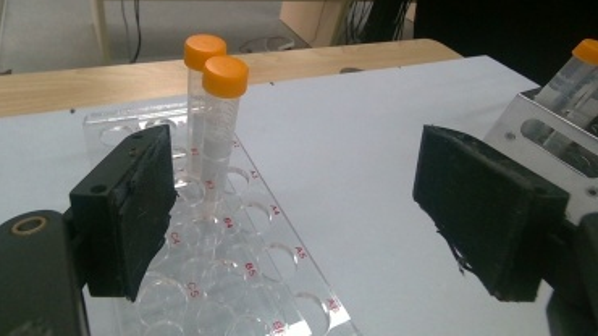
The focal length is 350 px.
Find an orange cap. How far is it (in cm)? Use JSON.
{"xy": [227, 70], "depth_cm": 15.7}
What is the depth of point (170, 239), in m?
0.147
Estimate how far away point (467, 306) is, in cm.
22.2
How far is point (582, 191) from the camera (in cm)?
27.8
